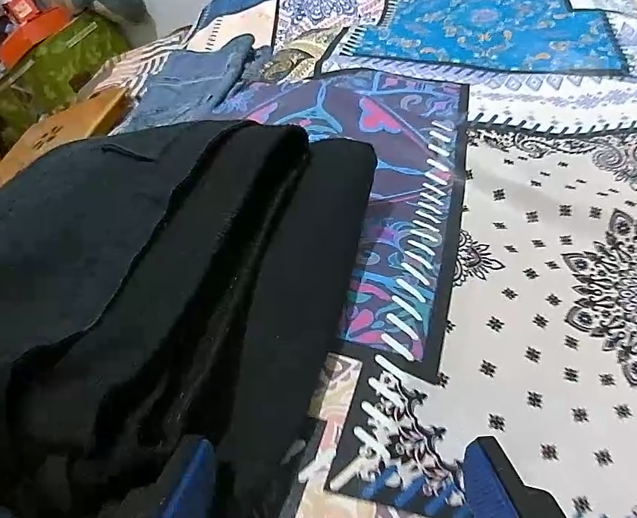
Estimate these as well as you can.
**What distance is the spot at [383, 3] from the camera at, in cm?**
It's roughly 56.3 cm from the lens.

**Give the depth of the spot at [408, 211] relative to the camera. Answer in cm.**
Roughly 23.5 cm.

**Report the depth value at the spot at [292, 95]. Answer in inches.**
The spot at [292, 95] sits about 13.1 in away.

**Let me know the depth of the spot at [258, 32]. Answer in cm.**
Around 63.0 cm.

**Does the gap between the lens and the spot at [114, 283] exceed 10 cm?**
yes

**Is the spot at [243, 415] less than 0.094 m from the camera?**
no

